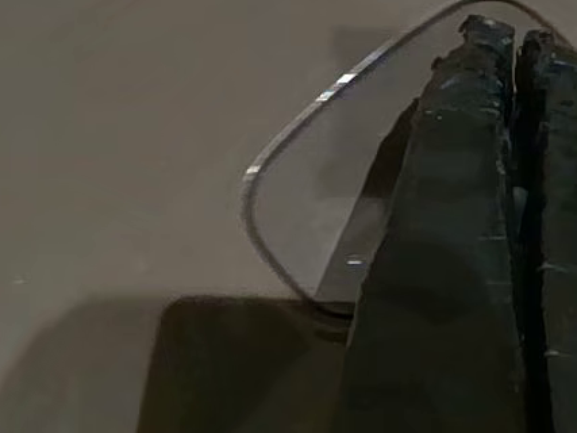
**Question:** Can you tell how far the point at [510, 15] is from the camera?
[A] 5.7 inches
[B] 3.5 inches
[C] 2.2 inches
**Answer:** [A] 5.7 inches

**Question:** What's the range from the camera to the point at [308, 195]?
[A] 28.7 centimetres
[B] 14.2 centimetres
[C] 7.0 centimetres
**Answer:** [B] 14.2 centimetres

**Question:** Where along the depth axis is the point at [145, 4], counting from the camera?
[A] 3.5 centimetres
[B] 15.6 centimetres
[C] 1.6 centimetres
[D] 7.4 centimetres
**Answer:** [B] 15.6 centimetres

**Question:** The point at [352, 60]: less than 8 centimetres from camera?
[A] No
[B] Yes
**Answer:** [A] No

